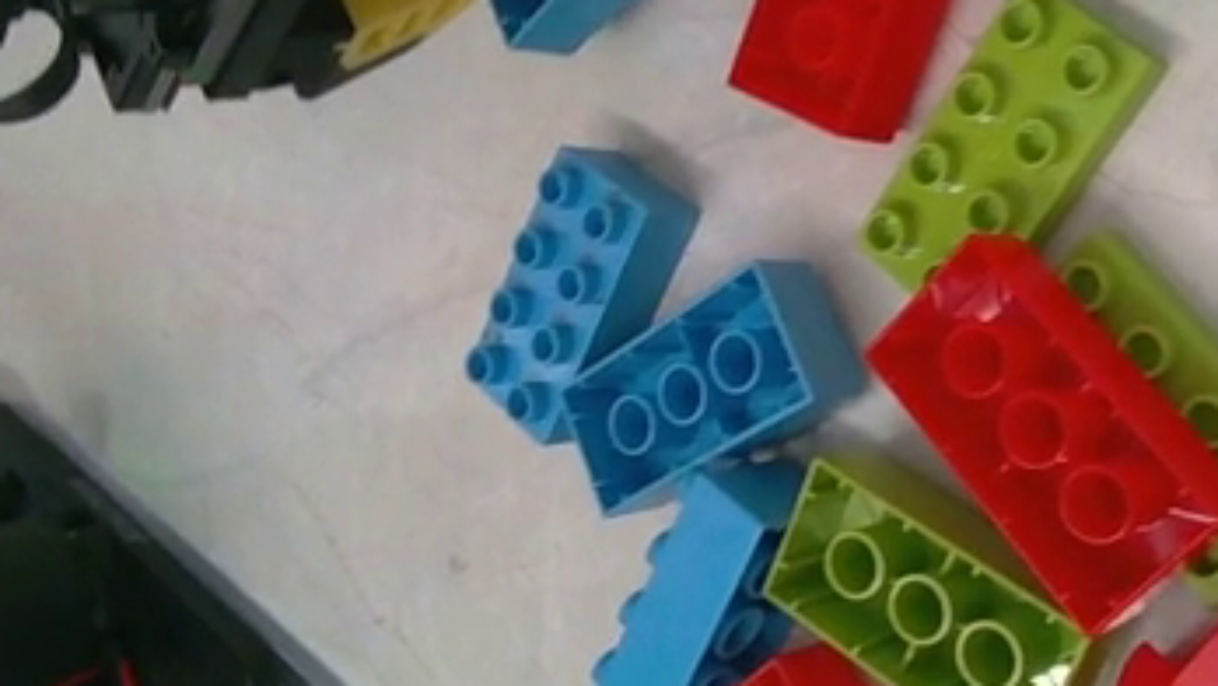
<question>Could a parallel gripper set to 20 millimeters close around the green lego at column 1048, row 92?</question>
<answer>No.</answer>
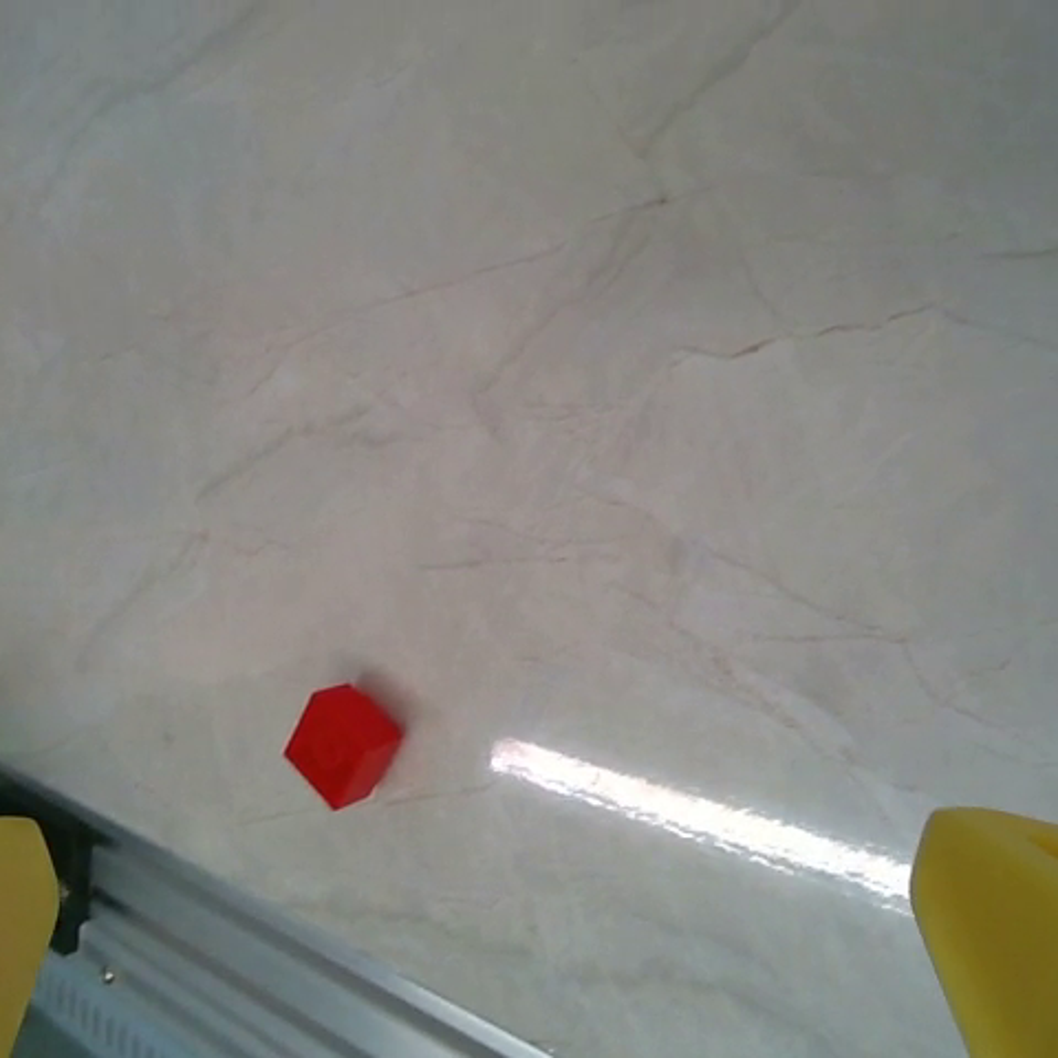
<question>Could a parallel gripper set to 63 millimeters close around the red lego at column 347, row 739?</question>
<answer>Yes.</answer>
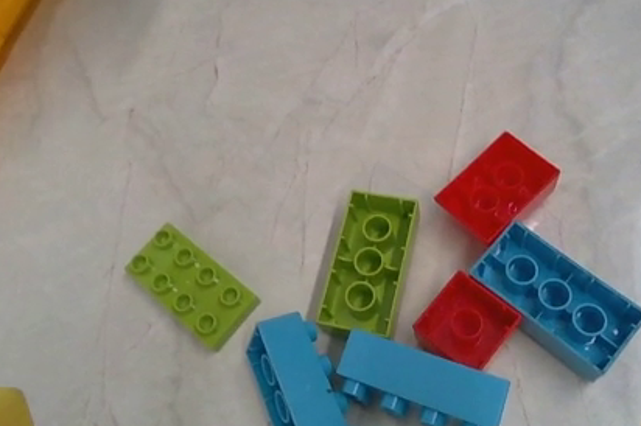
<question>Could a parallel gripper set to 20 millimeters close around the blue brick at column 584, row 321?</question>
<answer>No.</answer>
